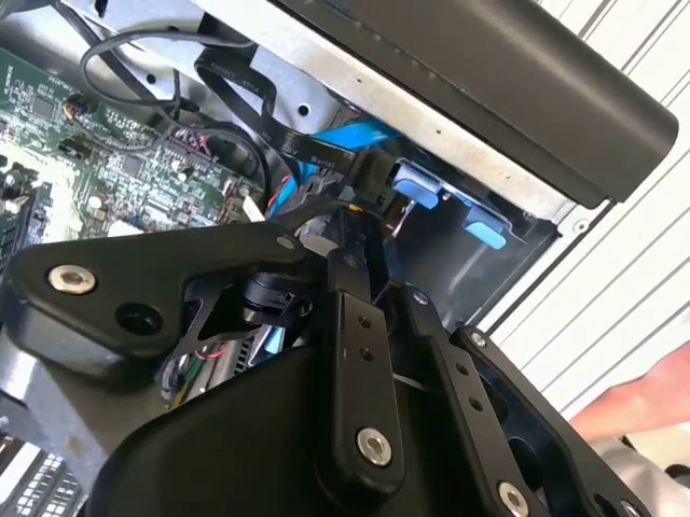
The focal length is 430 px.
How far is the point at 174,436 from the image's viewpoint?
60mm

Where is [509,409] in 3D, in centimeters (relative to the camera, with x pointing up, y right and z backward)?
(-3.7, 4.0, -10.3)

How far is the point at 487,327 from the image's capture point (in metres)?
0.169

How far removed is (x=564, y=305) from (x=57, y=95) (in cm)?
40.9

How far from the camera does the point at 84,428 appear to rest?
0.061 meters

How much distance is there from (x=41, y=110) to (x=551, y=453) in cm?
32.3

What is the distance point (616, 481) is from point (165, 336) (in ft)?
0.301

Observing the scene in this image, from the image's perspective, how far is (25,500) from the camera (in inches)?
13.14

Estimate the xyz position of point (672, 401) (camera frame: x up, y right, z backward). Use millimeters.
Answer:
(-181, 412, -529)

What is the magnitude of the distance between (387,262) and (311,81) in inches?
3.77

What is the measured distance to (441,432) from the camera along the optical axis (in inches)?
3.20

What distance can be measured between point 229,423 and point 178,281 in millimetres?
29

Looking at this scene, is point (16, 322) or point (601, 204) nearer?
point (16, 322)

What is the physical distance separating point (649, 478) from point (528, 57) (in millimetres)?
821

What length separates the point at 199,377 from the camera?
31.1 cm

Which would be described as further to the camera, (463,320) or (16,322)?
(463,320)

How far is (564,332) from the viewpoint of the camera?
0.382 metres

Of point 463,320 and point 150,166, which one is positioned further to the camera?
point 150,166

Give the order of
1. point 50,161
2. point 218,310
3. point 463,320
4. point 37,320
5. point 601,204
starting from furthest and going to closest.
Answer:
point 50,161 > point 463,320 > point 601,204 > point 218,310 > point 37,320

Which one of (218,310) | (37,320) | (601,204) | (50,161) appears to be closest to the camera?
(37,320)

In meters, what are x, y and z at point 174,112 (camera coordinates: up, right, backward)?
(0.088, -0.103, -0.258)

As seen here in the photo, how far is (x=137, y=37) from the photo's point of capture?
0.571 feet

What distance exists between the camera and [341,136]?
0.444 ft
